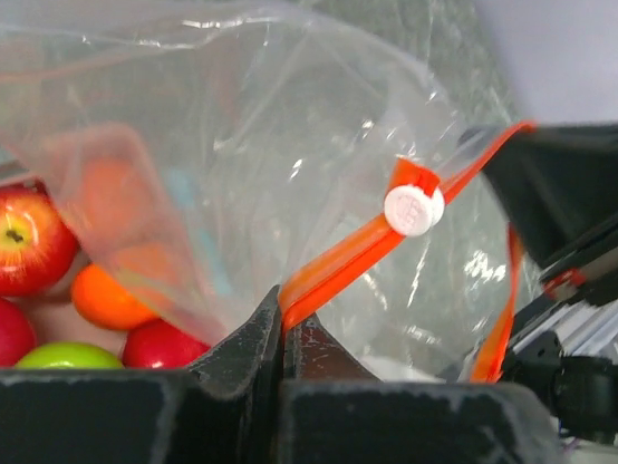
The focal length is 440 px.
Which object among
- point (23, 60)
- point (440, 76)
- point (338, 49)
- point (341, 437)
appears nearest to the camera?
point (341, 437)

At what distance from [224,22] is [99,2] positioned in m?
0.126

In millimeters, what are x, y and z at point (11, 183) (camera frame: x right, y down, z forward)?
(-217, -35, 316)

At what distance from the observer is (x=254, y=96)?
1.592ft

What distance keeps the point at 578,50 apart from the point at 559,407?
0.500 metres

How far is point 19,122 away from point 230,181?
0.620 feet

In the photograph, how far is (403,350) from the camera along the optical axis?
501mm

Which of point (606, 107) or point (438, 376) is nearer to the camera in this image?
point (438, 376)

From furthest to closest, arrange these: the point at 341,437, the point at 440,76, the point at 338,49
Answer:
the point at 440,76, the point at 338,49, the point at 341,437

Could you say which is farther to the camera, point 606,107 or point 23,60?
point 606,107

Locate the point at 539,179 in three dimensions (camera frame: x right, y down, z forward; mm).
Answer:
(100, -23, 189)

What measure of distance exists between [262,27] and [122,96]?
18.6 centimetres

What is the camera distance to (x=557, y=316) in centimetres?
62.8

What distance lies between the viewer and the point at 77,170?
0.371 m

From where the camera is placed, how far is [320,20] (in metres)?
0.546

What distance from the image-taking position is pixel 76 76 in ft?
1.330

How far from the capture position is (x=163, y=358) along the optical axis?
1.046ft

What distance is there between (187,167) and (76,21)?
172 mm

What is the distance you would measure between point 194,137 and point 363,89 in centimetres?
22.8

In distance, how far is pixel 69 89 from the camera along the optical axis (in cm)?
40.0

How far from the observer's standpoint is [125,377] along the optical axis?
0.113ft

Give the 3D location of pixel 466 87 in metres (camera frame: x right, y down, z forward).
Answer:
(0.232, -0.213, 0.646)
